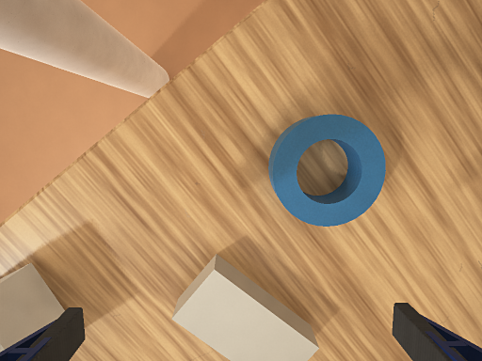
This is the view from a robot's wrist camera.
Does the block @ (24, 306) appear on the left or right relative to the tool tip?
It's left for the block @ (24, 306).

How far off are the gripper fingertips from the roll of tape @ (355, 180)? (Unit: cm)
9.0 cm, roughly.

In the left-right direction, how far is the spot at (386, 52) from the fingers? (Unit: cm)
7.6 cm right.

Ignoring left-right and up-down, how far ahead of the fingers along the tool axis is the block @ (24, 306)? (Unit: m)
Roughly 0.046 m ahead of the tips.

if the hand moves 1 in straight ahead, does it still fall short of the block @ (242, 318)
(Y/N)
Y.

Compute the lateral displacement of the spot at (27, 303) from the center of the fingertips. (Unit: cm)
I'd say 10.9 cm left.

